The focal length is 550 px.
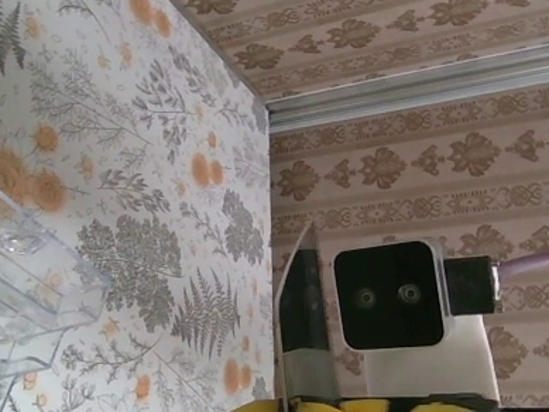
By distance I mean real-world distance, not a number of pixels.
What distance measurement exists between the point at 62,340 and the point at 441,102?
2.156 feet

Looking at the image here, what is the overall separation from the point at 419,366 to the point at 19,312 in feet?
0.872

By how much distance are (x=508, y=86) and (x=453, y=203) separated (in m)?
0.191

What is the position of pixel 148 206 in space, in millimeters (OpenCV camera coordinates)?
(-117, 1, 514)

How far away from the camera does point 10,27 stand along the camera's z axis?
382mm

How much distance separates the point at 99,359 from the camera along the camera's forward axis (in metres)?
0.419

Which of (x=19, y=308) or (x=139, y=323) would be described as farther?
(x=139, y=323)

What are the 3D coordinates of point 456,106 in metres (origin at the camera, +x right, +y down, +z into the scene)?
(0.273, -0.149, 0.829)

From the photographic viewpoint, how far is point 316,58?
796 mm

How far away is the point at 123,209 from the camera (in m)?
0.475

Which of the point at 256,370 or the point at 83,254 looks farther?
the point at 256,370

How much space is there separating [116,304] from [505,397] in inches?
20.09

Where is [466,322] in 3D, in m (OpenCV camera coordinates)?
(0.072, 0.044, 0.204)

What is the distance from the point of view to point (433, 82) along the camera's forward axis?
83.2 centimetres

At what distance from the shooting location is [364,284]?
218 millimetres

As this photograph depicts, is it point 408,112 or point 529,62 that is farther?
point 408,112

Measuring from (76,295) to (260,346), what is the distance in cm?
35.1

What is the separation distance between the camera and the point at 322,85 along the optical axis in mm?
868

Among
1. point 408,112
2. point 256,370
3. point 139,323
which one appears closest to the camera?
point 139,323

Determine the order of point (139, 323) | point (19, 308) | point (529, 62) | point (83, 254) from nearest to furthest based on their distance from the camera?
1. point (19, 308)
2. point (83, 254)
3. point (139, 323)
4. point (529, 62)

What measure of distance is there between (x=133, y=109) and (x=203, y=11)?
0.763ft

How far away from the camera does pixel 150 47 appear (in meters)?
0.554

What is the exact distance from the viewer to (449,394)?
187 mm
